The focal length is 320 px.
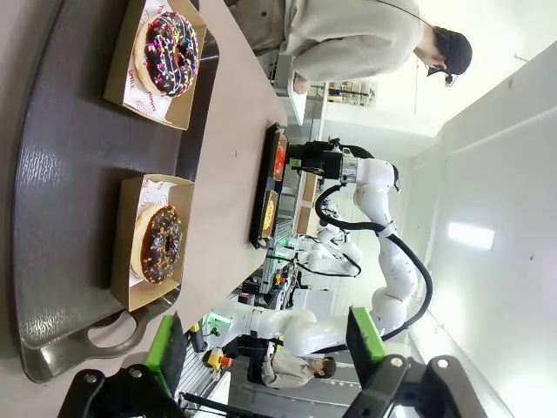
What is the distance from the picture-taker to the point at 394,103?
4.40 meters

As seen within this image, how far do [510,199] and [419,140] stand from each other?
2.32 metres

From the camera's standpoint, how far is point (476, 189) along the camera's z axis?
2783 mm

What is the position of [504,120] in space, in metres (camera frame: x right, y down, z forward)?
(2.159, -0.884, 2.294)

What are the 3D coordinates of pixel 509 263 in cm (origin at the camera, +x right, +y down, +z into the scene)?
(192.0, 38.9, 203.7)

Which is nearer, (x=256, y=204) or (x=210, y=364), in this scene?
(x=256, y=204)

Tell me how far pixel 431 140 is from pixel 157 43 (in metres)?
4.71

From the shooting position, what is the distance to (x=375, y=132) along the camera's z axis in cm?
438.8

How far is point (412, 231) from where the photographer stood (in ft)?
14.60

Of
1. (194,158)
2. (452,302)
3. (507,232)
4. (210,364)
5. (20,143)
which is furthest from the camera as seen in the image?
(452,302)

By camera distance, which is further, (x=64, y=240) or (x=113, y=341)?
(x=113, y=341)

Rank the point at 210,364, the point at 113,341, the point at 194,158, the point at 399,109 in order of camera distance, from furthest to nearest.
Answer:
the point at 399,109
the point at 210,364
the point at 194,158
the point at 113,341

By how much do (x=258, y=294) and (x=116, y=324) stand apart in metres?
2.64

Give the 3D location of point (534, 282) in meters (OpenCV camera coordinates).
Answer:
(1.870, 0.479, 1.662)

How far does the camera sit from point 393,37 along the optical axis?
0.86 metres

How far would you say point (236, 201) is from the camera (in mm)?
768

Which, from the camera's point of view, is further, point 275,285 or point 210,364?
point 275,285

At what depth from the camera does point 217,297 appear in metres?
0.74

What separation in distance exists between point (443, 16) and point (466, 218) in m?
2.16

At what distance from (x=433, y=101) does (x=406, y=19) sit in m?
4.16

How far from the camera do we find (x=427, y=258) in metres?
3.72

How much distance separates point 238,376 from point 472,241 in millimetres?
3191

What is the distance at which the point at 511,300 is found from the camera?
1899 millimetres
